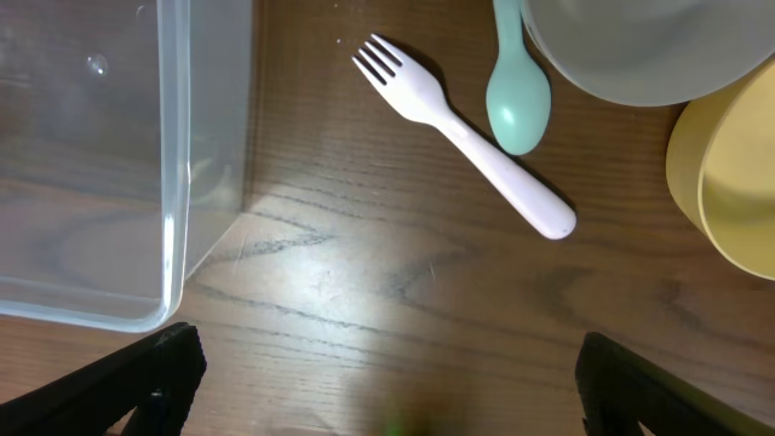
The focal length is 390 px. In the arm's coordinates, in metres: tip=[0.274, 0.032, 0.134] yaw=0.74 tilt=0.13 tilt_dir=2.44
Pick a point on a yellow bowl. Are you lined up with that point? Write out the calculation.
Yellow bowl: at (739, 185)
Spot straight below the gripper: (389, 201)
Error right in the image ≈ 0.197 m
Error up in the image ≈ 0.015 m
Image right, in the arm's axes = (cos(yaw), sin(yaw)) = (cos(0.74), sin(0.74)) = (0.738, 0.674)
Image up, in the arm's axes = (-sin(yaw), cos(yaw)) = (-0.674, 0.738)
Move = error right * image right + error up * image up = 0.197 * (0.738, 0.674) + 0.015 * (-0.674, 0.738) = (0.135, 0.144) m
Target = tip + move = (0.274, 0.032) + (0.135, 0.144) = (0.409, 0.176) m
Length of the move = sqrt(0.135^2 + 0.144^2) = 0.197 m
Lined up (within 0.02 m)? 0.197 >= 0.02, so no
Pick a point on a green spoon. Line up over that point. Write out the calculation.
Green spoon: at (517, 89)
Spot straight below the gripper: (389, 201)
Error right in the image ≈ 0.066 m
Error up in the image ≈ 0.065 m
Image right, in the arm's axes = (cos(yaw), sin(yaw)) = (cos(0.74), sin(0.74)) = (0.738, 0.674)
Image up, in the arm's axes = (-sin(yaw), cos(yaw)) = (-0.674, 0.738)
Move = error right * image right + error up * image up = 0.066 * (0.738, 0.674) + 0.065 * (-0.674, 0.738) = (0.005, 0.092) m
Target = tip + move = (0.274, 0.032) + (0.005, 0.092) = (0.279, 0.124) m
Length of the move = sqrt(0.005^2 + 0.092^2) = 0.092 m
Lined up to begin with (within 0.02 m)? 0.092 >= 0.02, so no
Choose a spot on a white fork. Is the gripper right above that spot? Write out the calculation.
White fork: at (407, 86)
Spot straight below the gripper: (389, 201)
Error right in the image ≈ 0.009 m
Error up in the image ≈ 0.066 m
Image right, in the arm's axes = (cos(yaw), sin(yaw)) = (cos(0.74), sin(0.74)) = (0.738, 0.674)
Image up, in the arm's axes = (-sin(yaw), cos(yaw)) = (-0.674, 0.738)
Move = error right * image right + error up * image up = 0.009 * (0.738, 0.674) + 0.066 * (-0.674, 0.738) = (-0.038, 0.055) m
Target = tip + move = (0.274, 0.032) + (-0.038, 0.055) = (0.236, 0.087) m
Length of the move = sqrt((-0.038)^2 + 0.055^2) = 0.067 m
Lined up (within 0.02 m)? 0.067 >= 0.02, so no
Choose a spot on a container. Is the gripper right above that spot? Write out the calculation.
Container: at (125, 72)
Spot straight below the gripper: (389, 201)
Error right in the image ≈ -0.148 m
Error up in the image ≈ 0.073 m
Image right, in the arm's axes = (cos(yaw), sin(yaw)) = (cos(0.74), sin(0.74)) = (0.738, 0.674)
Image up, in the arm's axes = (-sin(yaw), cos(yaw)) = (-0.674, 0.738)
Move = error right * image right + error up * image up = -0.148 * (0.738, 0.674) + 0.073 * (-0.674, 0.738) = (-0.158, -0.046) m
Target = tip + move = (0.274, 0.032) + (-0.158, -0.046) = (0.116, -0.014) m
Length of the move = sqrt((-0.158)^2 + (-0.046)^2) = 0.165 m
Lined up (within 0.02 m)? 0.165 >= 0.02, so no
